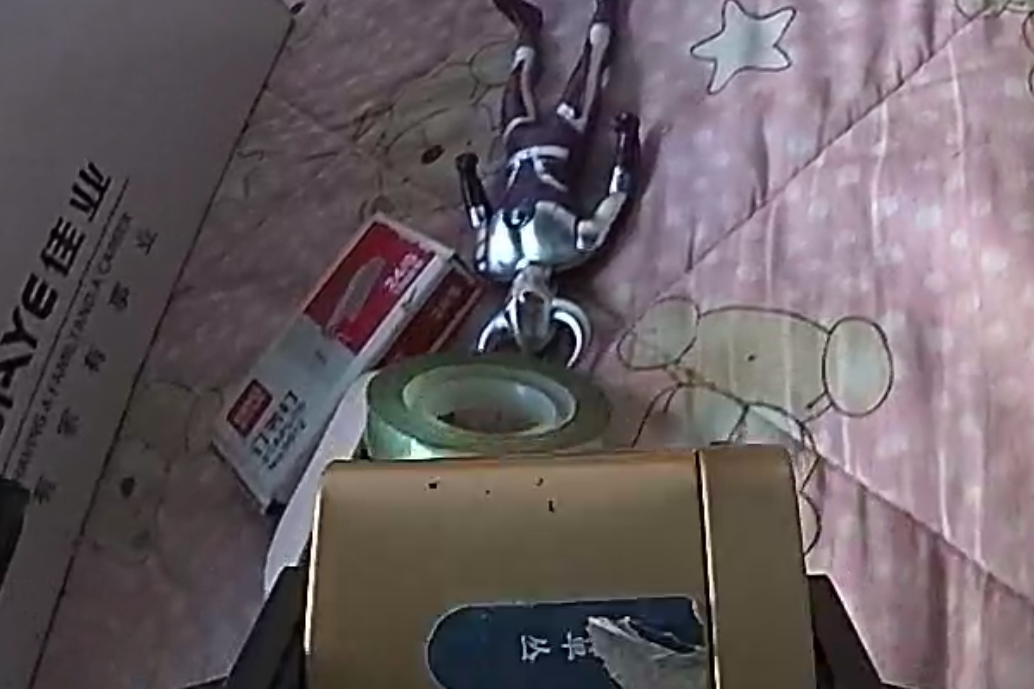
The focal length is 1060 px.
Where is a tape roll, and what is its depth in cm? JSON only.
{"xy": [434, 408], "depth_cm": 20.2}
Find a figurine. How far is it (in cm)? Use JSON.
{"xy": [530, 237], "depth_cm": 23.6}
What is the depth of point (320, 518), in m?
0.110
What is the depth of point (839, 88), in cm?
22.8
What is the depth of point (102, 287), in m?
0.292
